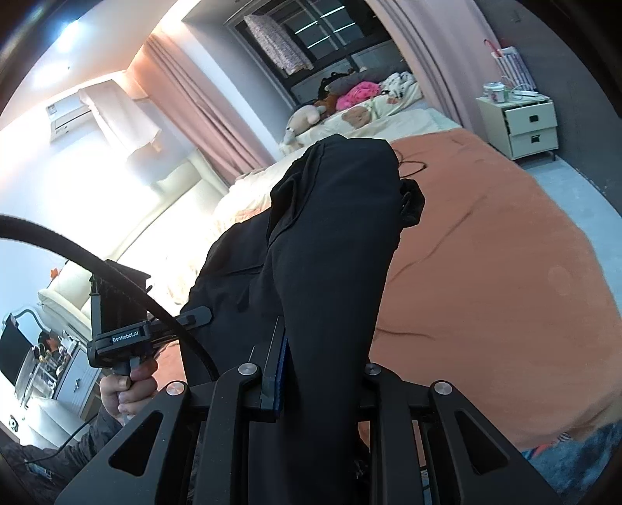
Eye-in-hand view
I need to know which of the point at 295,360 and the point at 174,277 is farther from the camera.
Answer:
The point at 174,277.
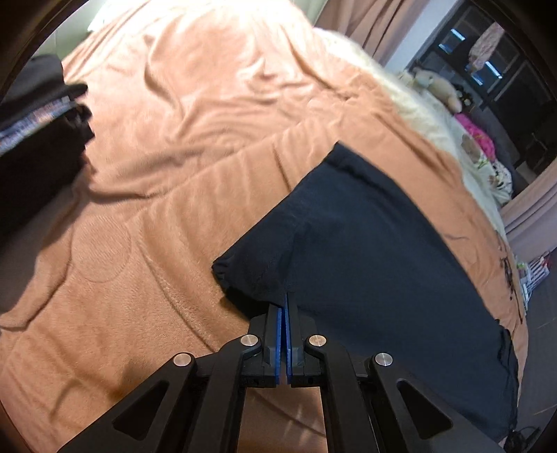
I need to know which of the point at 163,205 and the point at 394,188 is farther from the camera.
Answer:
The point at 394,188.
